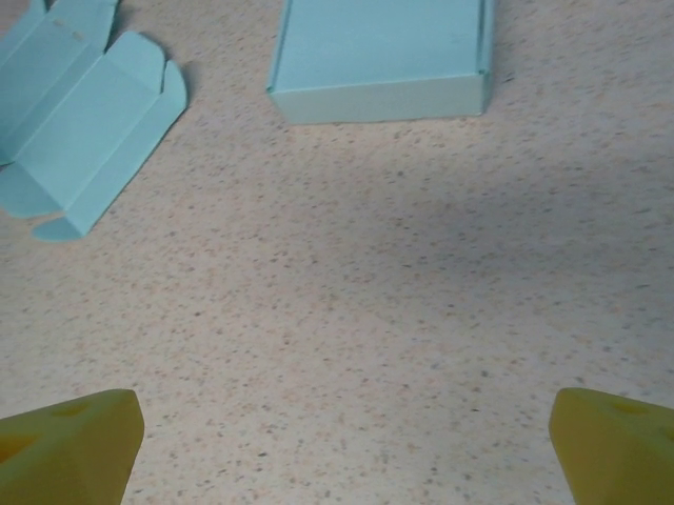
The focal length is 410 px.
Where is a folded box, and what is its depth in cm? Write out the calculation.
Location: (384, 53)
Endpoints: (272, 62), (491, 62)
Apparent size = 491 − 272 = 219 px
Physical size ≈ 15.3 cm
Distance from the camera = focal length × physical size / apparent size = 410 × 15.3 / 219 = 28.6 cm
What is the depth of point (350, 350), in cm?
26.8
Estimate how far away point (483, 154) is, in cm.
28.1
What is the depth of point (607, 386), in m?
0.222
